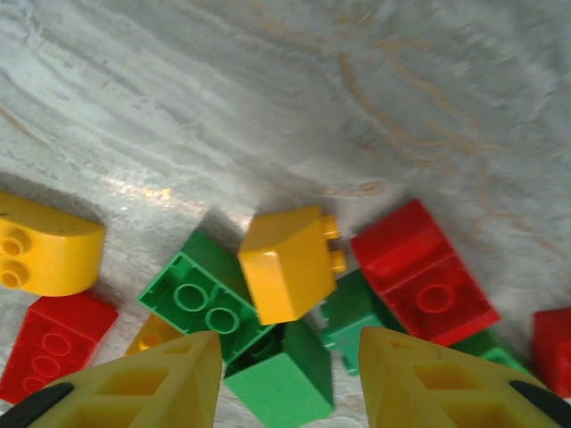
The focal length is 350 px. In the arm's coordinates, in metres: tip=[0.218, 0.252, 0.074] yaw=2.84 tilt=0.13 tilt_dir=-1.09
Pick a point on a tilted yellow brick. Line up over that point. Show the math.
Tilted yellow brick: at (285, 262)
Going straight down, the gripper lands at: (298, 284)
Gap right in the image ≈ -0.004 m
Gap up in the image ≈ 0.008 m
Image right, in the arm's axes = (cos(yaw), sin(yaw)) = (cos(2.84), sin(2.84)) = (-0.955, 0.297)
Image up, in the arm's axes = (-sin(yaw), cos(yaw)) = (-0.297, -0.955)
Move = gap right × image right + gap up × image up = -0.004 × (-0.955, 0.297) + 0.008 × (-0.297, -0.955) = (0.001, -0.009) m
Goal = tip + move = (0.218, 0.252) + (0.001, -0.009) = (0.219, 0.243) m
Distance to move = √(0.001² + (-0.009)²) = 0.009 m
Lined up before the move (within 0.02 m)? 0.009 < 0.02, so yes
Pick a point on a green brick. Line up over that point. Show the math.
Green brick: at (198, 299)
Going straight down, the gripper lands at: (298, 284)
Gap right in the image ≈ -0.042 m
Gap up in the image ≈ -0.016 m
Image right, in the arm's axes = (cos(yaw), sin(yaw)) = (cos(2.84), sin(2.84)) = (-0.955, 0.297)
Image up, in the arm's axes = (-sin(yaw), cos(yaw)) = (-0.297, -0.955)
Move = gap right × image right + gap up × image up = -0.042 × (-0.955, 0.297) + (-0.016) × (-0.297, -0.955) = (0.045, 0.003) m
Goal = tip + move = (0.218, 0.252) + (0.045, 0.003) = (0.263, 0.255) m
Distance to move = √(0.045² + 0.003²) = 0.045 m
Lined up before the move (within 0.02 m)? 0.045 ≥ 0.02, so no
